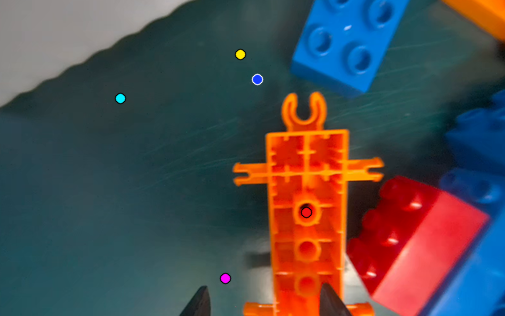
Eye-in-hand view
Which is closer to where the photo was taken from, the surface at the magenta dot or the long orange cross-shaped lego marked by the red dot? the long orange cross-shaped lego marked by the red dot
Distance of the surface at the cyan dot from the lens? 116 millimeters
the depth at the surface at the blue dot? 106 millimeters
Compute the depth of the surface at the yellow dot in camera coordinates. 105 millimeters
